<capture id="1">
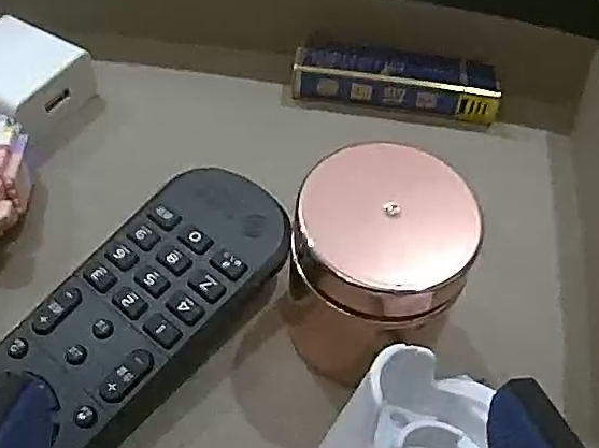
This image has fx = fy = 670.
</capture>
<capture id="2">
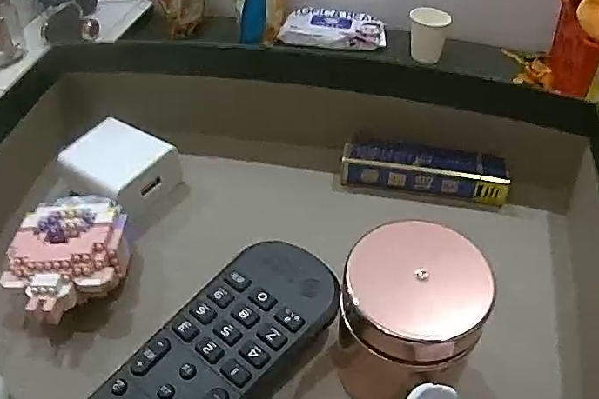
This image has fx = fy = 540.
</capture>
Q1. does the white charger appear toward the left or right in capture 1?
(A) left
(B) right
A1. A

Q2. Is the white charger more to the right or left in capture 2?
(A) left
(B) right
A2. A

